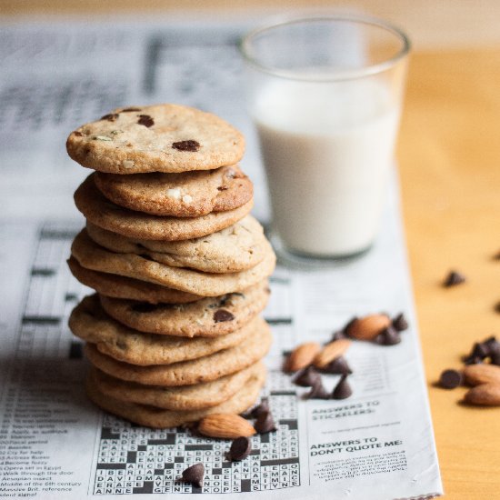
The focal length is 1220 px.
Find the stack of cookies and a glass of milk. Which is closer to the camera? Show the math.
Stack of cookies: at (170, 265), depth ≈ 44.8 cm
Glass of milk: at (325, 127), depth ≈ 54.8 cm
Comparison: 44.8 < 54.8
Closer to the camera: stack of cookies
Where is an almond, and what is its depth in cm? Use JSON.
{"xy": [225, 426], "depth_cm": 47.0}
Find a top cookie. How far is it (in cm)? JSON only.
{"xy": [155, 141], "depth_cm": 44.8}
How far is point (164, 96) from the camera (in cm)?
70.0
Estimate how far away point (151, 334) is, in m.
0.465
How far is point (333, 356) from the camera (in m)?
0.515
